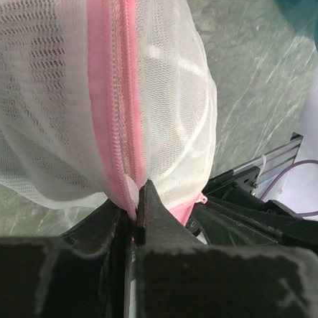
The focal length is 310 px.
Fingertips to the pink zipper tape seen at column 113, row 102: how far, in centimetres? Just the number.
6.0
